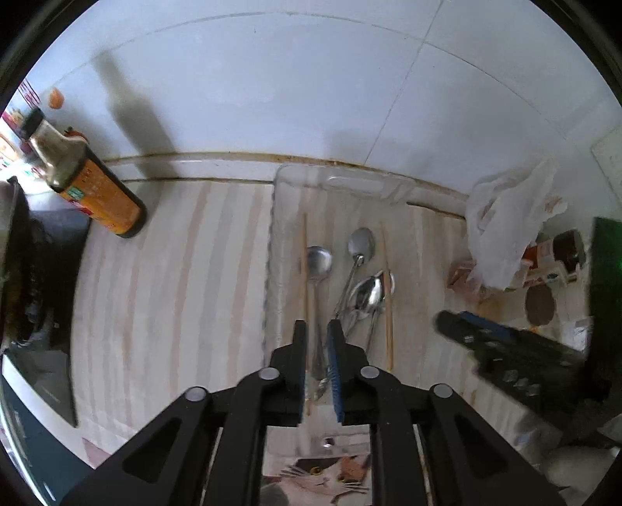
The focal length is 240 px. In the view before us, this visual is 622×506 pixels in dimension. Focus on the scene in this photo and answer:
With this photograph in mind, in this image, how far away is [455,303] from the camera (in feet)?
0.970

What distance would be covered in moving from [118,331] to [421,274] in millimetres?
428

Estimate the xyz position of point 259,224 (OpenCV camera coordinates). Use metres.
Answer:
(-0.068, -0.052, 0.296)

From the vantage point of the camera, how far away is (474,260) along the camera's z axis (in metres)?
0.264

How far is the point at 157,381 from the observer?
23.0 cm

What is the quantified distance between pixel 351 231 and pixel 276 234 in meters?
0.096

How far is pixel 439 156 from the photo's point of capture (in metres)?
0.231

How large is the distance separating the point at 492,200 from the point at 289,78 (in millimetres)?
249

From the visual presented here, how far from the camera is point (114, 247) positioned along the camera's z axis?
0.262 m

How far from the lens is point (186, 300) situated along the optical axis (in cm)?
26.2

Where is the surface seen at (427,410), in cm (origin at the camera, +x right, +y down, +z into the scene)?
(3.8, 4.8, 6.1)

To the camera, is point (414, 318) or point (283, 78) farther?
point (414, 318)

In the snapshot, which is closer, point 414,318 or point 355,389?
point 355,389

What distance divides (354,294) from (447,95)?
24.2 cm

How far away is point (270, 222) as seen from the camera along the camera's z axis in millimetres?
296

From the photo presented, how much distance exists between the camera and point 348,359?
8.8cm

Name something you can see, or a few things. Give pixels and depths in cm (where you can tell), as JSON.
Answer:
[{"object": "white plastic bag", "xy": [502, 225], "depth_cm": 20.2}, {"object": "striped desk", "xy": [175, 279], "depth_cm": 26.6}, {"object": "soy sauce bottle", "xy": [85, 178]}, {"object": "clear tray", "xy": [341, 183]}, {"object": "spoons", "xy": [360, 288], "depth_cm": 28.3}]

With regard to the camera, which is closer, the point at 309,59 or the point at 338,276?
the point at 309,59
